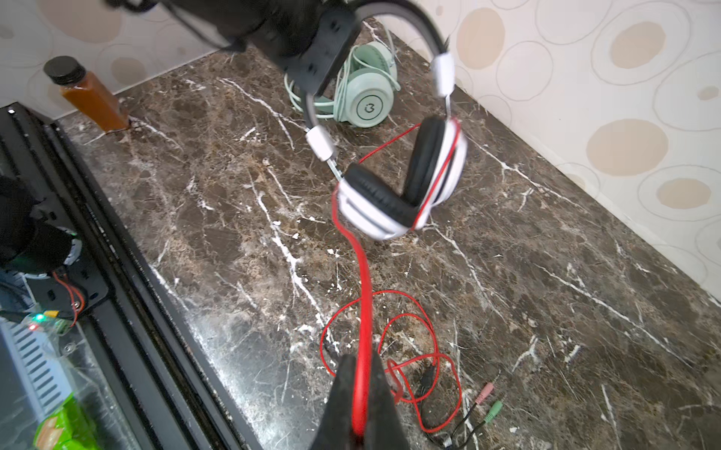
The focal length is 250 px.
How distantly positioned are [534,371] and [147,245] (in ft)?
2.030

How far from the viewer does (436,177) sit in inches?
10.25

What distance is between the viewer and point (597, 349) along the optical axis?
1.336 feet

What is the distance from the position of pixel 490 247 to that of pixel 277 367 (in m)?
0.392

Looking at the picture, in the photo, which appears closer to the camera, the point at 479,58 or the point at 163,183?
the point at 163,183

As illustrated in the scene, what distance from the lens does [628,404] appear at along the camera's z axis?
381 mm

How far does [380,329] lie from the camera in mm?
380

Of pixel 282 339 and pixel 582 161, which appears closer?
pixel 282 339

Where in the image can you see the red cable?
[364,296]

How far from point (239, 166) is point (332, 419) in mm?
469

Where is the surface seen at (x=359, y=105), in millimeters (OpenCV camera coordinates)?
(-2, -201, 469)

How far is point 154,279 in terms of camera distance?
37.3 centimetres

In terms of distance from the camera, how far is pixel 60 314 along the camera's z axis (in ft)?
1.071

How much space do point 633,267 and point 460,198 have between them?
342 mm

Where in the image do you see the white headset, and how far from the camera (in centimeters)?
[428, 161], 26.0 centimeters

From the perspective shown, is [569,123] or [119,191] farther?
[569,123]

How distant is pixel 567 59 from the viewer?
44.7 centimetres

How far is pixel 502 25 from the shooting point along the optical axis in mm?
490

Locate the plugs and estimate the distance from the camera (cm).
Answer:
(485, 389), 36.1 cm

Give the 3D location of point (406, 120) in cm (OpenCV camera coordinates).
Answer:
(10.0, -20.5, 54.8)
